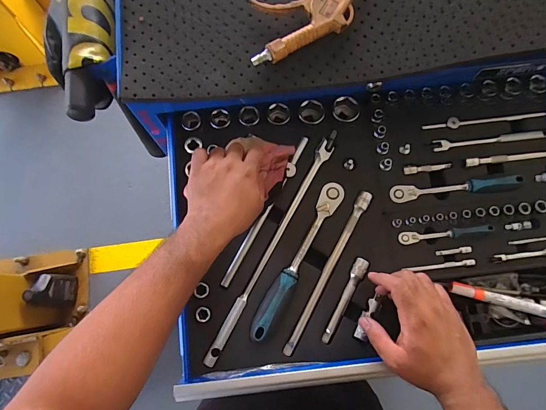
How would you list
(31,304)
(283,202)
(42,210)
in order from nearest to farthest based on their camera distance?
(283,202) < (31,304) < (42,210)

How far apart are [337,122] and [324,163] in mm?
67

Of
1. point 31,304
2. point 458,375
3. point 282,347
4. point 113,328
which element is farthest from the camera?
point 31,304

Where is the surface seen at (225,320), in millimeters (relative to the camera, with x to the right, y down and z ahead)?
(-65, 157, 455)

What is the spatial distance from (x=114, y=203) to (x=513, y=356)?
160.8 cm

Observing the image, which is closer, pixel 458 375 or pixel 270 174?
pixel 458 375

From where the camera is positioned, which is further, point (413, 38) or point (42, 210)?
point (42, 210)

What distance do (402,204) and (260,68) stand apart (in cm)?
27.4

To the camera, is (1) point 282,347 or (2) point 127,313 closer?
(2) point 127,313

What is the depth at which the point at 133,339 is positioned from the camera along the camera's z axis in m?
0.308

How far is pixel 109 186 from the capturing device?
161.1cm

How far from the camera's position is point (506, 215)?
0.483 meters

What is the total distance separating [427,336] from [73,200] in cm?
167.5

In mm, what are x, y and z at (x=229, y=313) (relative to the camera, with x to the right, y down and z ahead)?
(-59, 148, 457)

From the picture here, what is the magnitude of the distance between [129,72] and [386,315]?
0.468 metres

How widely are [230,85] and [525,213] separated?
0.445m

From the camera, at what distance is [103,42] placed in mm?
510

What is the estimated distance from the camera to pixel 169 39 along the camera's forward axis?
0.463 meters

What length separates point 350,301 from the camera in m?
0.460

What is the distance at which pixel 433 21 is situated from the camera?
0.459 m

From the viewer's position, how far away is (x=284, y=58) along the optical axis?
448 mm

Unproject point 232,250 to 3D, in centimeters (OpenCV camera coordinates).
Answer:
(-5.6, 6.4, 47.1)

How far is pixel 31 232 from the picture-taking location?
5.095 feet
